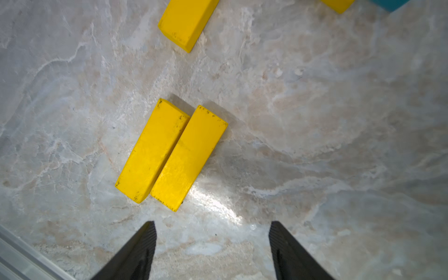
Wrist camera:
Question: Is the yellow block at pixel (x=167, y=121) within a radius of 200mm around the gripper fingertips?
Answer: Yes

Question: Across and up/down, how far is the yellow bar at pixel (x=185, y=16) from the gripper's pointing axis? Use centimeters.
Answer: left: 2.5 / up: 11.5

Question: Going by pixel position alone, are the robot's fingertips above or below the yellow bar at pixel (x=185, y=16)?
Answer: Below

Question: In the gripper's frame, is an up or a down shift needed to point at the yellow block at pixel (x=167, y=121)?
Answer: up

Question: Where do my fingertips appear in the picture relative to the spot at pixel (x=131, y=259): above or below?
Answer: Above

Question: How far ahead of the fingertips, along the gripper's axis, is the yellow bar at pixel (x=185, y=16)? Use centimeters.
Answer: 9.3

